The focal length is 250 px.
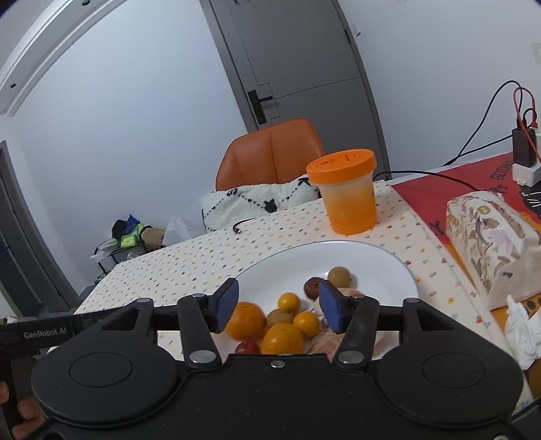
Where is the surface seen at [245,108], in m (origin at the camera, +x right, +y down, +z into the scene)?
(-0.212, -0.768, 1.554)

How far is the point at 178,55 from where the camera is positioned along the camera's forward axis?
1.38 meters

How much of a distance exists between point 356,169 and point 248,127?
144.9 cm

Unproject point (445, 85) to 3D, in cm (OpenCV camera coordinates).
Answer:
(64.5, -53.4, 70.2)

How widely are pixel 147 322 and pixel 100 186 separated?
2266 mm

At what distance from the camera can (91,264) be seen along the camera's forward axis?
6.872ft

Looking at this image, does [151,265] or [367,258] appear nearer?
[367,258]

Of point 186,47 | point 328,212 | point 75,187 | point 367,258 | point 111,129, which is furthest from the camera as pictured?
point 75,187

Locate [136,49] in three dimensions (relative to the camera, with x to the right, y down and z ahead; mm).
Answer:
(-1051, -1298, 1323)

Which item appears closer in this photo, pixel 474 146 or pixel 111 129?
pixel 474 146

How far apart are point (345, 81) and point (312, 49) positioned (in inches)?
12.30

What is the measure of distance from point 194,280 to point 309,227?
0.700 feet

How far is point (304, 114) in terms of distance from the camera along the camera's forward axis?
5.153ft

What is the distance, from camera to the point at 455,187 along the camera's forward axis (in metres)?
0.37

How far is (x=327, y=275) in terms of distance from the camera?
0.27m

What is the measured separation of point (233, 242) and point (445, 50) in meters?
0.96

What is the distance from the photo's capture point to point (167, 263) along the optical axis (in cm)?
50.3

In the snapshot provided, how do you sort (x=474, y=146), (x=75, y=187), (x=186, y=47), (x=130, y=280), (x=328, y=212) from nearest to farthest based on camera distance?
(x=328, y=212), (x=130, y=280), (x=474, y=146), (x=186, y=47), (x=75, y=187)

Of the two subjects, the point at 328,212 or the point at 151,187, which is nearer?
the point at 328,212

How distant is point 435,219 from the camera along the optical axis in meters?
0.32

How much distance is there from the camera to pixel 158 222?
74.95 inches

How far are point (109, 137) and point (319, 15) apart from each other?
1808 millimetres

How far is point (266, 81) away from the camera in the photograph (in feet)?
4.84
